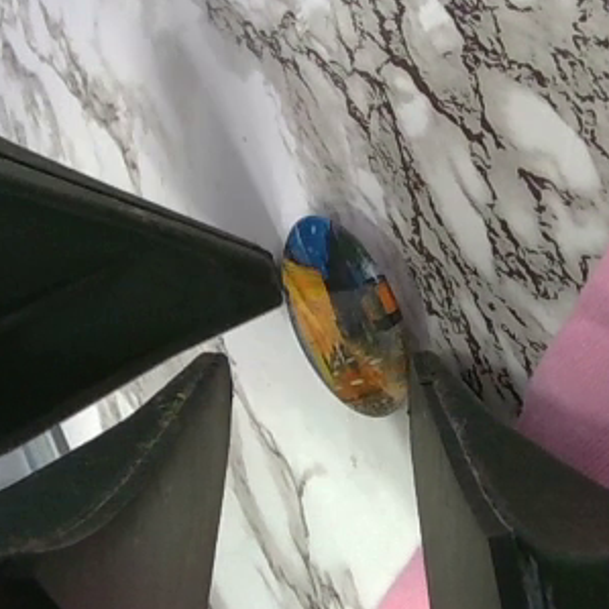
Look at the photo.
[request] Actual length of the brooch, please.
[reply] approximately 4.3cm
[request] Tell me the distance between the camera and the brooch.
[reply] approximately 15.3cm
